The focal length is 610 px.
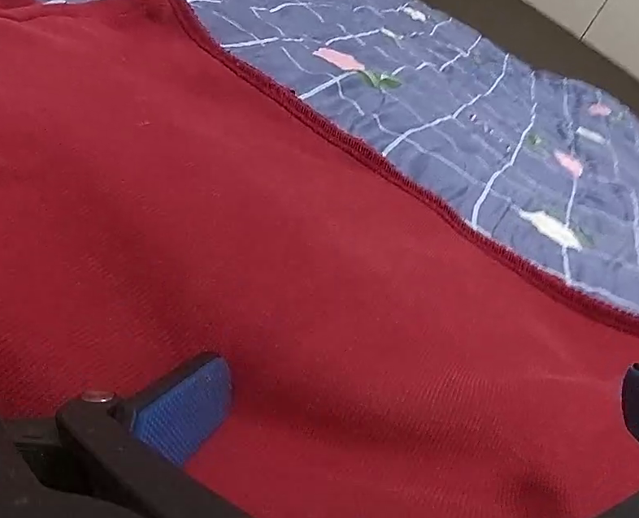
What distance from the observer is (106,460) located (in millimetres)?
77

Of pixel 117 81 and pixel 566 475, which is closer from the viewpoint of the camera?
pixel 566 475

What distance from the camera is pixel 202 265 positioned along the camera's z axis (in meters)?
0.162

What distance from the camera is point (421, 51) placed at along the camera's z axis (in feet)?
2.272

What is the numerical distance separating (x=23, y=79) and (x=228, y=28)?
9.60 inches

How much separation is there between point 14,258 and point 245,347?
0.207ft

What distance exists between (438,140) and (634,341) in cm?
22.8

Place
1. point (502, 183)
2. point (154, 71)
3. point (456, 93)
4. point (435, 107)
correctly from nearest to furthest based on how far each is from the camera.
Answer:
point (154, 71) → point (502, 183) → point (435, 107) → point (456, 93)

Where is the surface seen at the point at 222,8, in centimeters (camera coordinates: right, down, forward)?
(-8.0, -19.1, 44.0)

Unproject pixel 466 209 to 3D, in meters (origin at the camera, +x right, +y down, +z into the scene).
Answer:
(0.088, -0.030, 0.359)

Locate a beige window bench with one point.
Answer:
[582,3]

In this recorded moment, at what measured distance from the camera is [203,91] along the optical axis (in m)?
0.262

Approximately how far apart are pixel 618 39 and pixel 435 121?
127.9 centimetres

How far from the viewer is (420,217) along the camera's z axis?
0.275m

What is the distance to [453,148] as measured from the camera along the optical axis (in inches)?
17.46

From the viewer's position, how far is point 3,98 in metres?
0.174

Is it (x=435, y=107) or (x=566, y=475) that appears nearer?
(x=566, y=475)

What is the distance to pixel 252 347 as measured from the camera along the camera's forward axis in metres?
0.154
